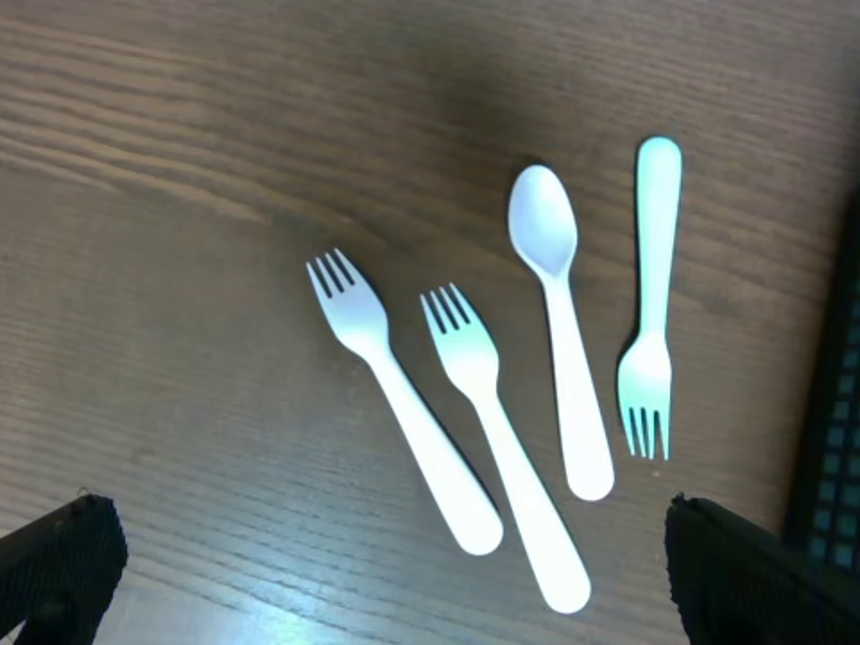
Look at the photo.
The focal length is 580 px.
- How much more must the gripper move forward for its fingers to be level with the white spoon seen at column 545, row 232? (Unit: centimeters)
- 20.6 cm
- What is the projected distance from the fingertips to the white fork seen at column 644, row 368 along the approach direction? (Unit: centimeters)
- 17.0 cm
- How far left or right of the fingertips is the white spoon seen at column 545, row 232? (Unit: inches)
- Right by 3.1 in
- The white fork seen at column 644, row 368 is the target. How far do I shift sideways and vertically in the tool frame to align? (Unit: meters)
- Right by 0.124 m and down by 0.070 m
